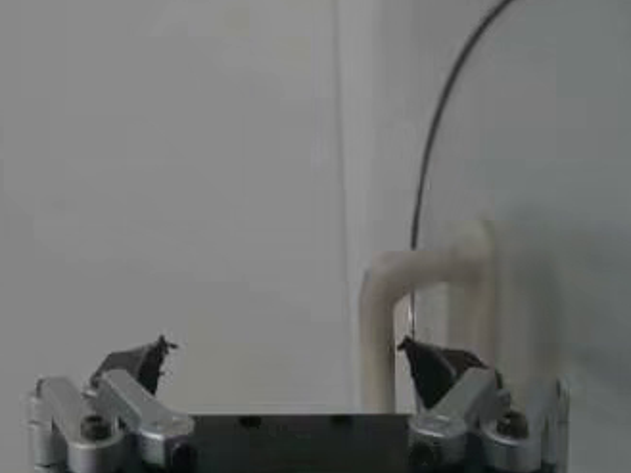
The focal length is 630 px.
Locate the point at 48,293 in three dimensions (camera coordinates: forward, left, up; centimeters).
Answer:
(53.5, 23.4, -5.0)

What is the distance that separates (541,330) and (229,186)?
1.192 feet

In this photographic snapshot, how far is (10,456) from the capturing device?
1.753ft

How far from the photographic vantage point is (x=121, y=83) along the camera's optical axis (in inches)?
21.24

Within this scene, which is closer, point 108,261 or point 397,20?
point 397,20

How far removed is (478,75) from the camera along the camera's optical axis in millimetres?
298

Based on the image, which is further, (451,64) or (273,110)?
(273,110)

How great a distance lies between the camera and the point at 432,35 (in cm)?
35.0

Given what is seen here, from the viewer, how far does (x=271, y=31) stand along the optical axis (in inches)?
22.30

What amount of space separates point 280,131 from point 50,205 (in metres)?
0.216

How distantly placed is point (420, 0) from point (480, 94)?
0.315ft

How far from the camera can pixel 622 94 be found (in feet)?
0.667

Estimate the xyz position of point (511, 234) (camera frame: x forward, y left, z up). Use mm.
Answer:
(276, -82, 1)

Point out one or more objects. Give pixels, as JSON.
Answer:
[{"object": "white handle", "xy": [380, 309]}]

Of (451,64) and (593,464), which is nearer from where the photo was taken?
(593,464)

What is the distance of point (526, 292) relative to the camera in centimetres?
26.3

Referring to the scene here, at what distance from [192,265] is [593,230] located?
1.309 feet

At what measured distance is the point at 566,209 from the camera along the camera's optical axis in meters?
0.236
